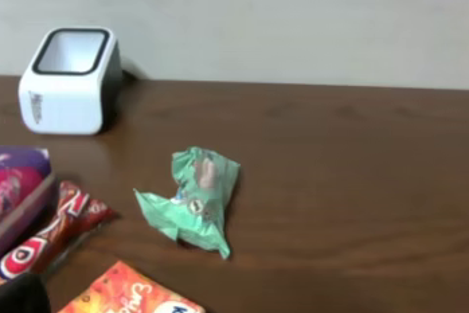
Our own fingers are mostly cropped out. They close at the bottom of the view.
The approach-axis offset between the TCP and the red snack packet at <81, 211> is 20.5cm.
Depth-wise, along the approach, the pale green packet at <186, 216> lies in front of the fingers by 19.3cm.
Aligning the TCP with the pale green packet at <186, 216> requires a shift to the left.
